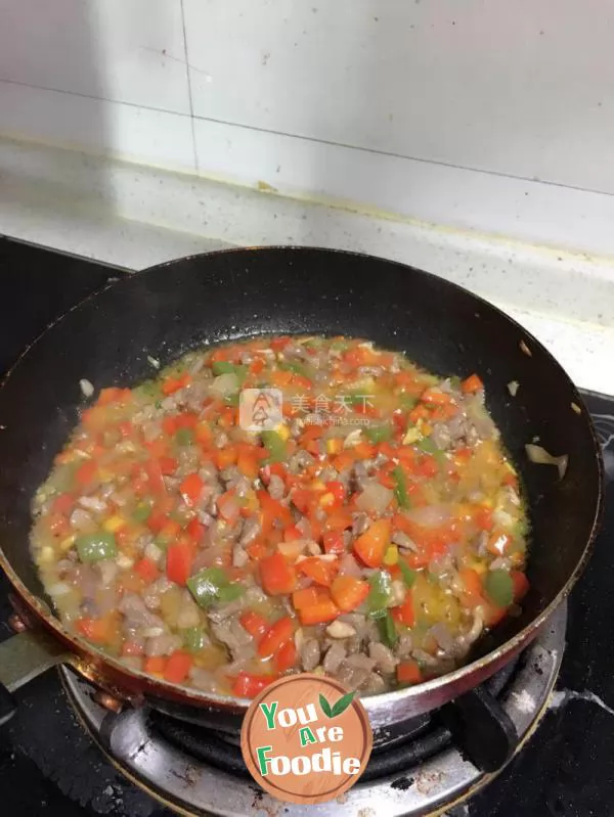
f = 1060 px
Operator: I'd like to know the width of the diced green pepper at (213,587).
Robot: I'd put it at 0.7 in.
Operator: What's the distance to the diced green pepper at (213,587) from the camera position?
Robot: About 18.7 in.
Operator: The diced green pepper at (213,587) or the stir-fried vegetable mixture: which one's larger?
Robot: The stir-fried vegetable mixture is bigger.
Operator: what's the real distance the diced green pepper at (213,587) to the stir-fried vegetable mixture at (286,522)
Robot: Just about 2.0 in.
